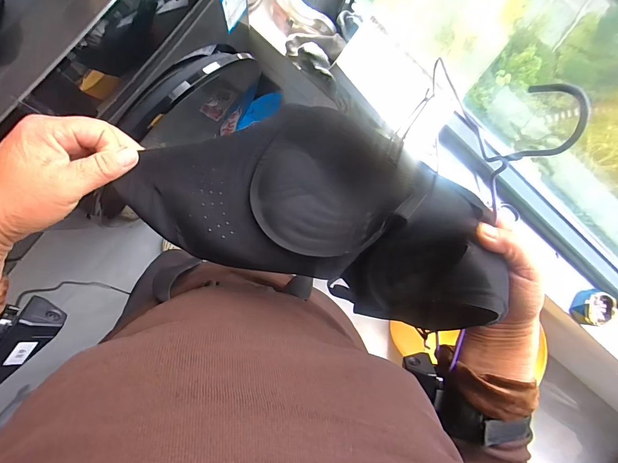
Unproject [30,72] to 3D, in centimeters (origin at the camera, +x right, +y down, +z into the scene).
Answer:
(-33.6, -19.2, 39.4)

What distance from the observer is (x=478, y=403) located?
297 mm

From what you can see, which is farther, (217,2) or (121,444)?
(217,2)

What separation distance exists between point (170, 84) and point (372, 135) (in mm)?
428

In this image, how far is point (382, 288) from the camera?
291mm

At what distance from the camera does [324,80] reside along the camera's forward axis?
0.811 metres

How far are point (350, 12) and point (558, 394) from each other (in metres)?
2.274

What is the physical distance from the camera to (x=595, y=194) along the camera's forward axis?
1062 millimetres

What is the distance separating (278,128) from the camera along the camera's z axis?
0.934 feet

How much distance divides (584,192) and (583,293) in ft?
1.268

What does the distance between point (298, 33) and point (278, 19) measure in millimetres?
93

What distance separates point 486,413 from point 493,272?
0.137 m

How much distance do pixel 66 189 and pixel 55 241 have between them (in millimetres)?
1220

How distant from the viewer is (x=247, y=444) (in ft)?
0.533

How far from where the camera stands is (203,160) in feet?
0.915

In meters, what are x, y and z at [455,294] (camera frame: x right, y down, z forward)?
(0.118, 0.051, 0.265)

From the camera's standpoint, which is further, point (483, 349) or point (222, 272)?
point (222, 272)

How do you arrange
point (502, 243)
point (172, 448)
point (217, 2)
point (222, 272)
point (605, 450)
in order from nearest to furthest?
point (172, 448) < point (502, 243) < point (222, 272) < point (217, 2) < point (605, 450)

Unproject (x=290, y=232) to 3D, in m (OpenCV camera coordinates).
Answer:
(-0.015, 0.001, 0.266)

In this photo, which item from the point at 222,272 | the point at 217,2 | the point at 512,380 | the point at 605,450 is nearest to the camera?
the point at 512,380

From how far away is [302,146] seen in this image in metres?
0.285

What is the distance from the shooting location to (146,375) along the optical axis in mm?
185

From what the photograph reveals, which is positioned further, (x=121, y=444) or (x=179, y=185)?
(x=179, y=185)
